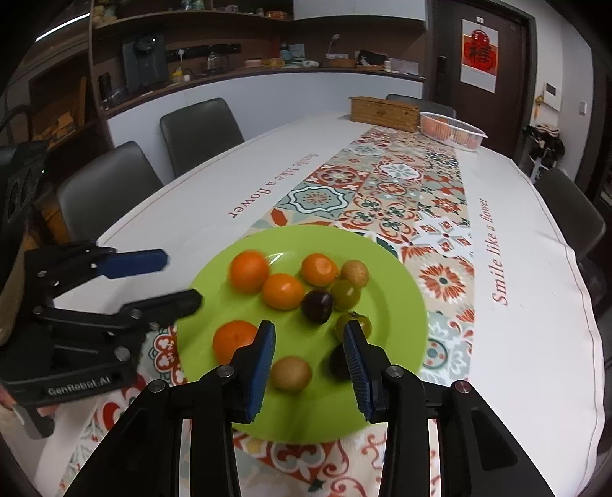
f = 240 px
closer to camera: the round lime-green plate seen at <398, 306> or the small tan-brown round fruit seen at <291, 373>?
small tan-brown round fruit
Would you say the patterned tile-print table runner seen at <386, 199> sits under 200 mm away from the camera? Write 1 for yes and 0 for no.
0
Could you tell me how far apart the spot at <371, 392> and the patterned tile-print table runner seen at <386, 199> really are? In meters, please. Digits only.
0.326
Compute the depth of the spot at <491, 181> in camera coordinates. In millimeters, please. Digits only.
436
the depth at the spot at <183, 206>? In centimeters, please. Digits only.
36.2
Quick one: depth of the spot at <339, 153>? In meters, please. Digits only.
0.494
